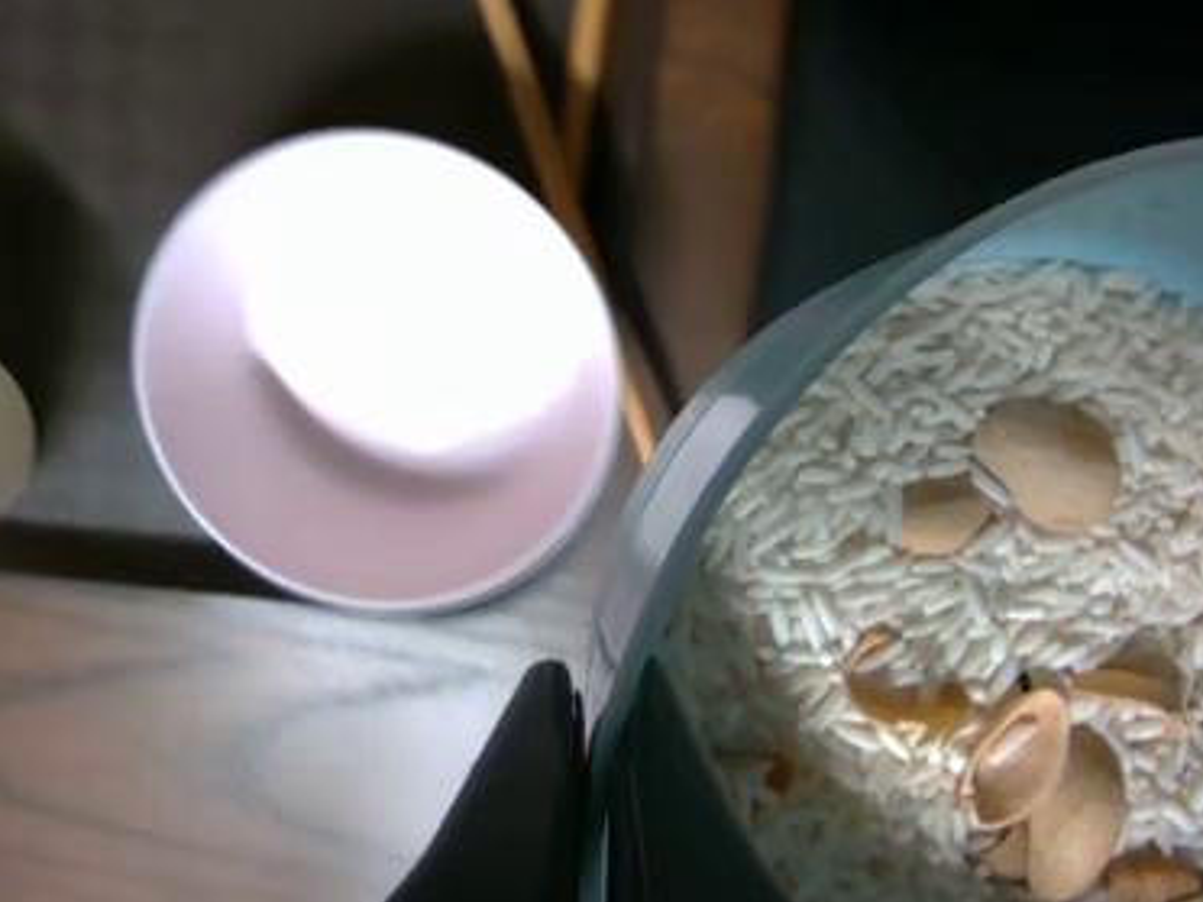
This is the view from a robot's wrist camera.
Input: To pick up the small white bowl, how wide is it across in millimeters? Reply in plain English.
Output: For the small white bowl, the width is 118 millimeters.
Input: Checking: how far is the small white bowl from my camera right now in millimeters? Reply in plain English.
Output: From the viewpoint of this photo, the small white bowl is 299 millimeters away.
